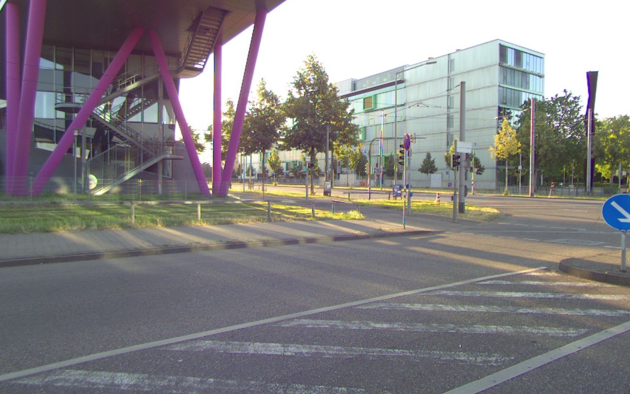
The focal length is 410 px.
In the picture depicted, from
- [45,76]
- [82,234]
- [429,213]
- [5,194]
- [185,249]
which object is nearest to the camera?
[185,249]

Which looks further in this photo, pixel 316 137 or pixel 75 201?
pixel 316 137

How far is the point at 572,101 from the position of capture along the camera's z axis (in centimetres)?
6852

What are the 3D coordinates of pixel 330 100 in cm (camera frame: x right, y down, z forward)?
(138, -878, 3838)

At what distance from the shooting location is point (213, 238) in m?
10.1

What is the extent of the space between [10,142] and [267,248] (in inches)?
939

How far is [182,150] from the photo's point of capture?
107 ft

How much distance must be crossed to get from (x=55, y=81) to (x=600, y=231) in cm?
3641

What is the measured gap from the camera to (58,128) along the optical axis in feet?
105

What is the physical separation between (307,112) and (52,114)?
2153cm

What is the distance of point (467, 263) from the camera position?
26.8 feet

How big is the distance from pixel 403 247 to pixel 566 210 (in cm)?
1644

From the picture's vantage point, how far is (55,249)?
26.3 ft

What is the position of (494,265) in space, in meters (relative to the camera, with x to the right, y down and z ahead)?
(3.36, 1.23, 7.89)

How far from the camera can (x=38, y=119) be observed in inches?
1231

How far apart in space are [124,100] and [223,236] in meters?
28.1

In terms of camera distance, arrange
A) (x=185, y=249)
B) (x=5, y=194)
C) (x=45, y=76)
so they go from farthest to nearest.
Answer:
(x=45, y=76), (x=5, y=194), (x=185, y=249)

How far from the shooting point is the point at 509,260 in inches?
330

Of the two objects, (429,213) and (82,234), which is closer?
(82,234)

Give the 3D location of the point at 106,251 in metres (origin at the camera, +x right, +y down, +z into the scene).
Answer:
(-4.40, 1.10, 8.34)

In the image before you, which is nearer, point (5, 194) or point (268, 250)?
point (268, 250)

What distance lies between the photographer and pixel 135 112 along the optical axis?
3959 cm

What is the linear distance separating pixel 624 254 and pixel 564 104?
250 ft
